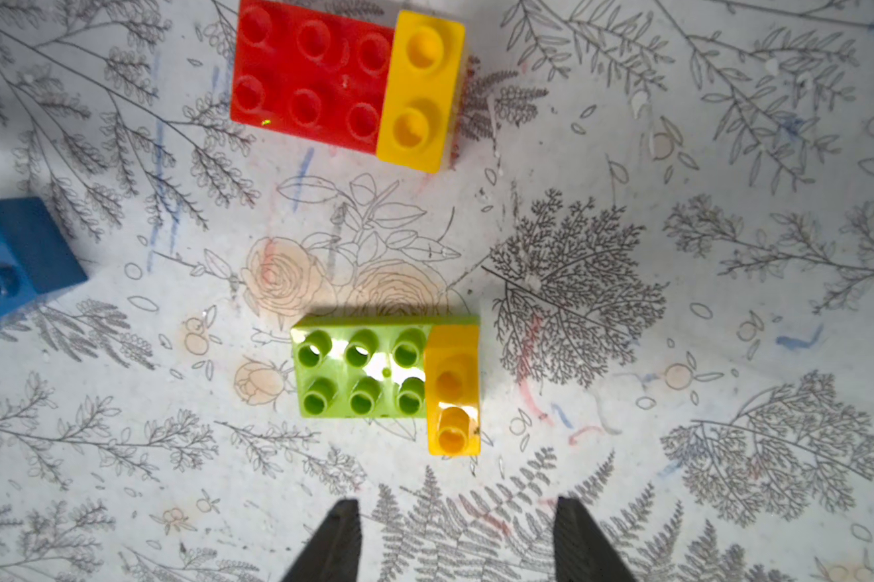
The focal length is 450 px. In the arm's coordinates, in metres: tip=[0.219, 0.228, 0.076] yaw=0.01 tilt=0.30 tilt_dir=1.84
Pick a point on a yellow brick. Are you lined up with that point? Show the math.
Yellow brick: at (452, 394)
Going straight down, the gripper lands at: (468, 435)
Gap right in the picture ≈ -0.005 m
Gap up in the picture ≈ 0.011 m
Picture right, in the arm's axes = (cos(yaw), sin(yaw)) = (cos(0.01), sin(0.01)) = (1.000, 0.010)
Picture up, in the arm's axes = (-sin(yaw), cos(yaw)) = (-0.010, 1.000)
Move = gap right × picture right + gap up × picture up = -0.005 × (1.000, 0.010) + 0.011 × (-0.010, 1.000) = (-0.005, 0.011) m
Goal = tip + move = (0.219, 0.228) + (-0.005, 0.011) = (0.214, 0.239) m
Distance to move = √((-0.005)² + 0.011²) = 0.012 m
Lined up (within 0.02 m)? 0.012 < 0.02, so yes
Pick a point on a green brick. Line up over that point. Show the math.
Green brick: at (360, 375)
Going straight down, the gripper lands at: (468, 435)
Gap right in the picture ≈ -0.038 m
Gap up in the picture ≈ 0.007 m
Picture right, in the arm's axes = (cos(yaw), sin(yaw)) = (cos(0.01), sin(0.01)) = (1.000, 0.010)
Picture up, in the arm's axes = (-sin(yaw), cos(yaw)) = (-0.010, 1.000)
Move = gap right × picture right + gap up × picture up = -0.038 × (1.000, 0.010) + 0.007 × (-0.010, 1.000) = (-0.038, 0.007) m
Goal = tip + move = (0.219, 0.228) + (-0.038, 0.007) = (0.181, 0.235) m
Distance to move = √((-0.038)² + 0.007²) = 0.039 m
Lined up before the move (within 0.02 m)? 0.039 ≥ 0.02, so no
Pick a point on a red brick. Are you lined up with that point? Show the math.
Red brick: at (309, 71)
Going straight down, the gripper lands at: (468, 435)
Gap right in the picture ≈ -0.045 m
Gap up in the picture ≈ 0.095 m
Picture right, in the arm's axes = (cos(yaw), sin(yaw)) = (cos(0.01), sin(0.01)) = (1.000, 0.010)
Picture up, in the arm's axes = (-sin(yaw), cos(yaw)) = (-0.010, 1.000)
Move = gap right × picture right + gap up × picture up = -0.045 × (1.000, 0.010) + 0.095 × (-0.010, 1.000) = (-0.046, 0.095) m
Goal = tip + move = (0.219, 0.228) + (-0.046, 0.095) = (0.173, 0.323) m
Distance to move = √((-0.046)² + 0.095²) = 0.106 m
Lined up (within 0.02 m)? 0.106 ≥ 0.02, so no
